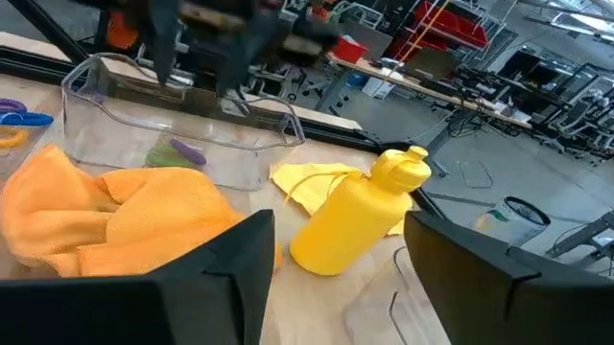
- To slide the orange cloth at (107, 225) toward the centre of the photo, which side of it should I push, left or right?
A. right
B. left
- B
- If this photo were flipped left to right, which half would the part of the orange cloth at (107, 225) appear in, left or right?
A. left
B. right
- B
